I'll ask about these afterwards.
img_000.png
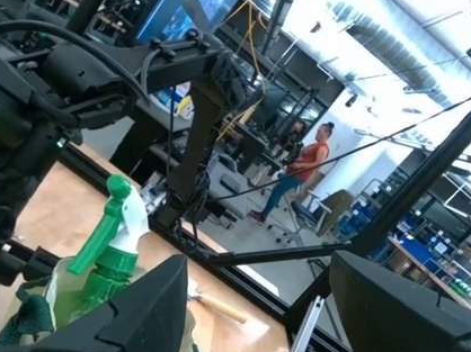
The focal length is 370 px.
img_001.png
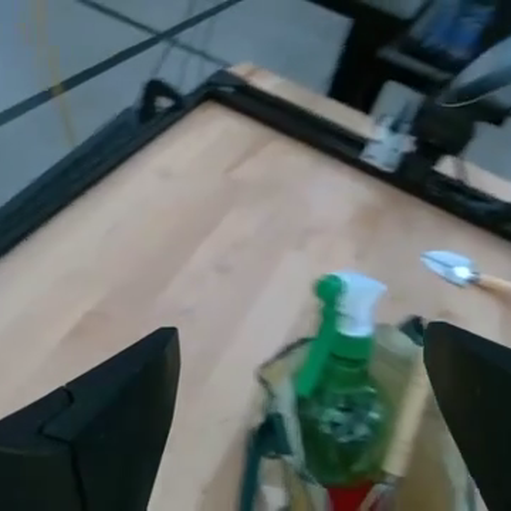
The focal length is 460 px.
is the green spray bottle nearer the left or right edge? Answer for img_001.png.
right
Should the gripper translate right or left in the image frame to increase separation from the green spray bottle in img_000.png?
right
